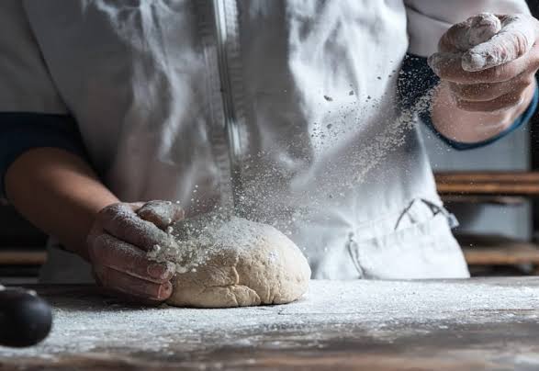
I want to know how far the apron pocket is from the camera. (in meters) 1.40
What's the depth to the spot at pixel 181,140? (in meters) 1.36
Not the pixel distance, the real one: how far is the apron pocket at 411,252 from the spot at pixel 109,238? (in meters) 0.45
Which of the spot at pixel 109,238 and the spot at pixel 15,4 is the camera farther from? spot at pixel 15,4
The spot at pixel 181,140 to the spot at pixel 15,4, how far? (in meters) 0.30
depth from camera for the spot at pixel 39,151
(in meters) 1.36
